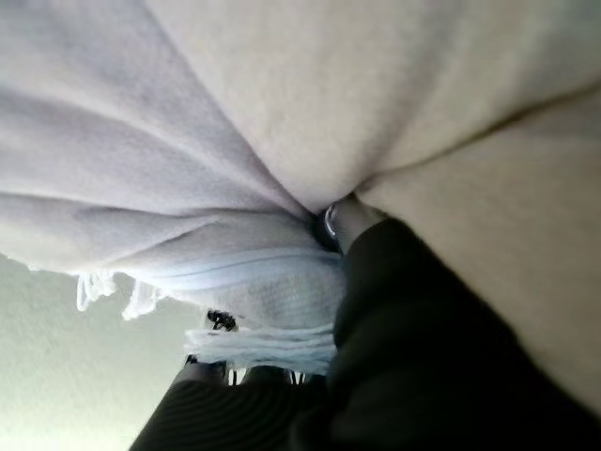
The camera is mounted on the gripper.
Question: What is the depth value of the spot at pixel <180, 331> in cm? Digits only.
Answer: 56.7

